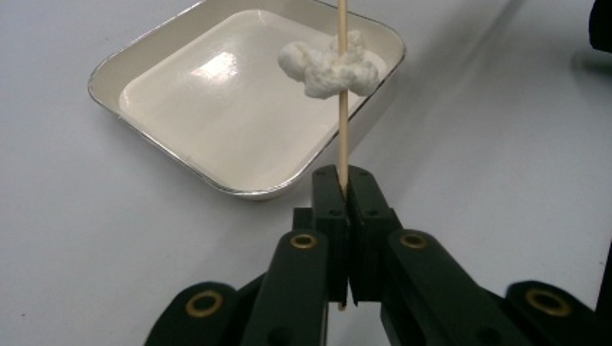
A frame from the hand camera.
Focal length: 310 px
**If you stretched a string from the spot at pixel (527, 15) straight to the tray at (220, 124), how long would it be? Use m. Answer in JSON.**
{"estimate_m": 0.241}

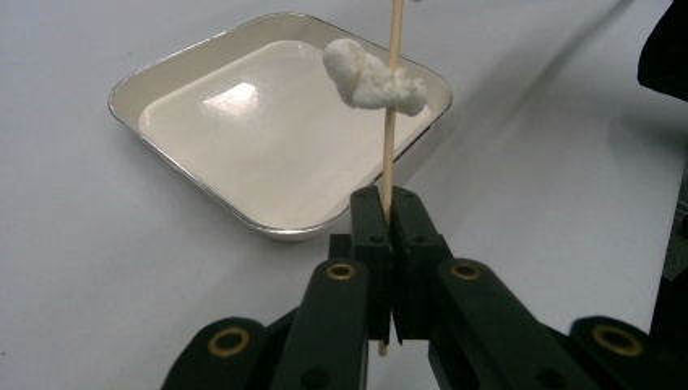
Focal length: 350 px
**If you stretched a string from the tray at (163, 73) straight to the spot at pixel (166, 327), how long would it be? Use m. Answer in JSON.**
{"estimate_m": 0.149}

